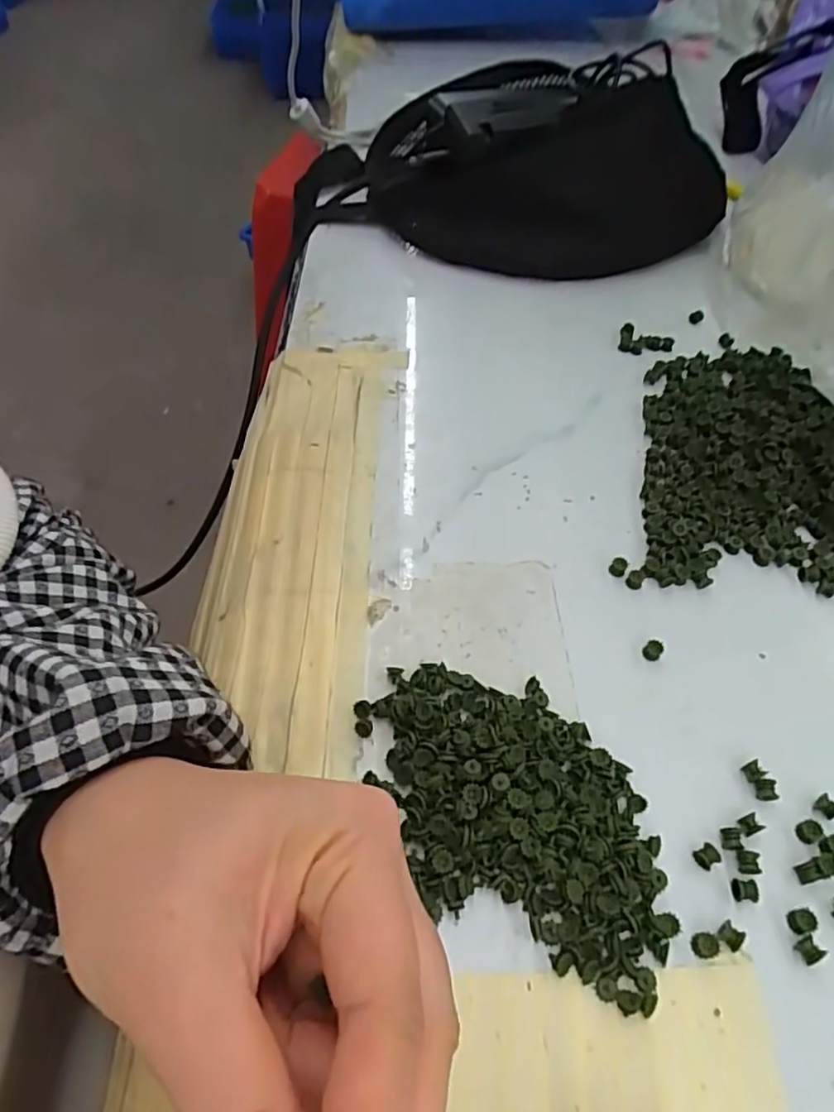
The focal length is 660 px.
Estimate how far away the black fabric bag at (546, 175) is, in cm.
46.6
